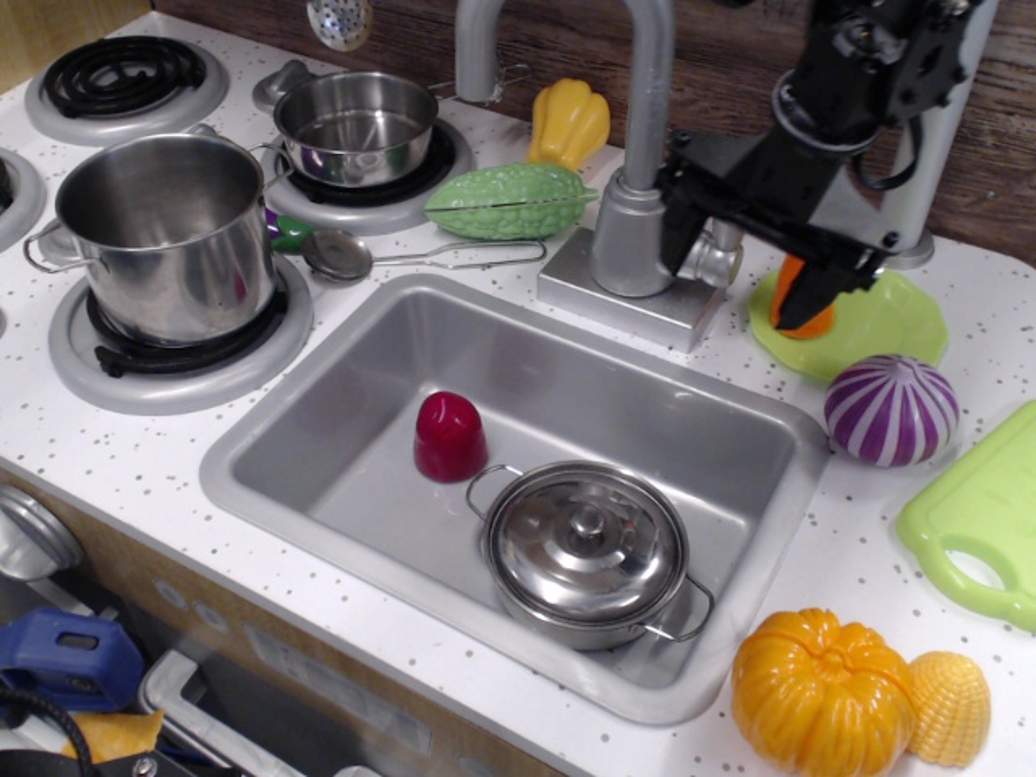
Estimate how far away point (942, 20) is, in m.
0.301
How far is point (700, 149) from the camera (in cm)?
39.9
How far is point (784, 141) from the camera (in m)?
0.365
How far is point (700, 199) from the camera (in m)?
0.410
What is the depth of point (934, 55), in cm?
31.8
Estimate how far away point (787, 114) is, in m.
0.351
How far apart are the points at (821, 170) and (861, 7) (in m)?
0.087
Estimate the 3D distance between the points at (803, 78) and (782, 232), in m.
0.076
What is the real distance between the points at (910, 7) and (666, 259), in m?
0.167
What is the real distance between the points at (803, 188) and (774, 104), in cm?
3.8
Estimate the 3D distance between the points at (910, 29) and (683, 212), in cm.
13.1
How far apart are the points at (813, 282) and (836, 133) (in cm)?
7.7
